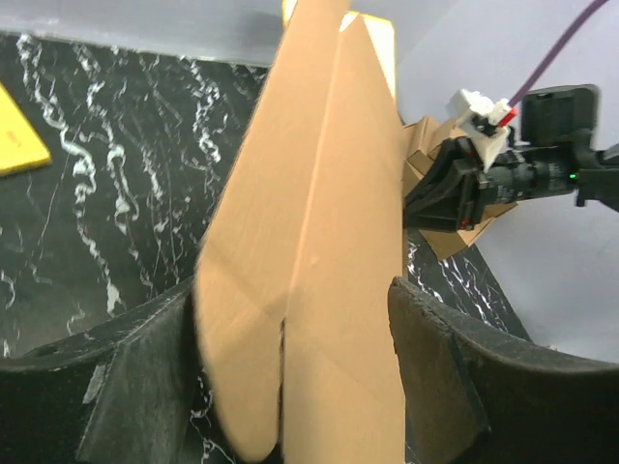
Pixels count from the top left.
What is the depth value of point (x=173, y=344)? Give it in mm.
Roughly 107 millimeters.
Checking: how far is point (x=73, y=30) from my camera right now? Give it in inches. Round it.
That's 20 inches.
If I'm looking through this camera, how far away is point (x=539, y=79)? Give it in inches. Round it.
29 inches.
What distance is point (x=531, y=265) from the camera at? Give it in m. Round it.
About 0.79 meters.
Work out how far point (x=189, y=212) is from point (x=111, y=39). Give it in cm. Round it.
Roughly 29 centimeters.
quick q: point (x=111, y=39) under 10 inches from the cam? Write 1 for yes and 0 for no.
0
